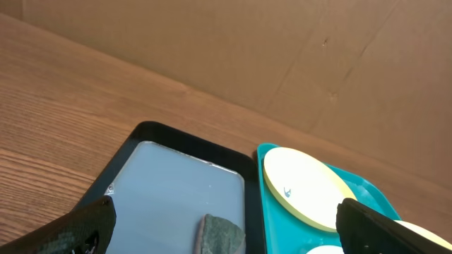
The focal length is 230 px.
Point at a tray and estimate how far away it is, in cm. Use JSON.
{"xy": [292, 237], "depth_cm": 31.6}
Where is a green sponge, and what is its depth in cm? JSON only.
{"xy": [220, 240], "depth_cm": 24.6}
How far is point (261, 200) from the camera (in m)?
0.33
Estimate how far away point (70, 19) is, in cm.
54.9
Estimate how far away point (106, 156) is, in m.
0.31
